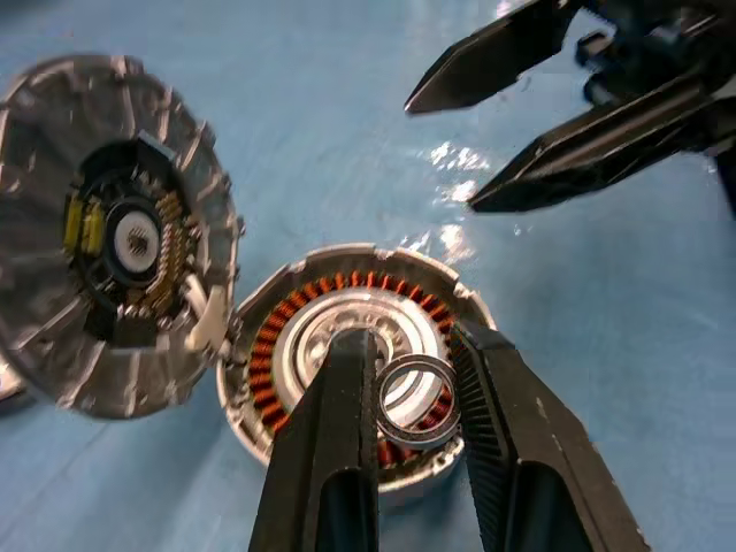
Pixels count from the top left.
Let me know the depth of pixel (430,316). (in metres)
It's roughly 0.168 m from the lens.

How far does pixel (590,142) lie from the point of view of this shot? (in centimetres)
13.3 cm from the camera.

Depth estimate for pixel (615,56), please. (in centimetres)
About 15.7 cm.

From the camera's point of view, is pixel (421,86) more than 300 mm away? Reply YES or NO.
NO

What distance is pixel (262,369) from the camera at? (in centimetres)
About 15.9 cm.

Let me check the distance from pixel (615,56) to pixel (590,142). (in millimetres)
Approximately 50 mm.

